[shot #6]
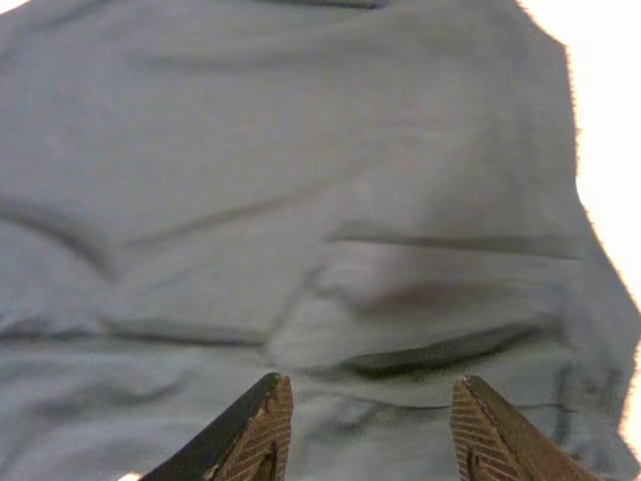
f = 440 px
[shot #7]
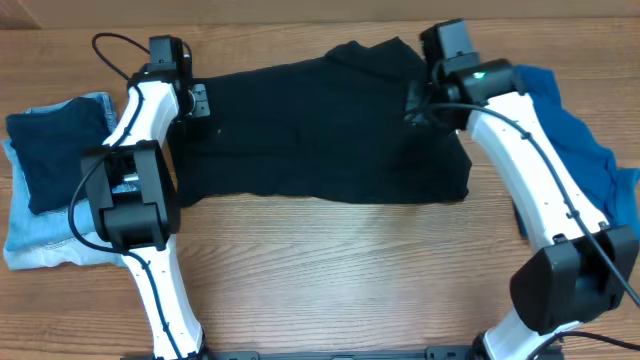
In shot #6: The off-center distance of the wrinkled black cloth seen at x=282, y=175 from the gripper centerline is 5.8cm left.
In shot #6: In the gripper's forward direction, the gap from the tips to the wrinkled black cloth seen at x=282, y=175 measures 19.8cm.
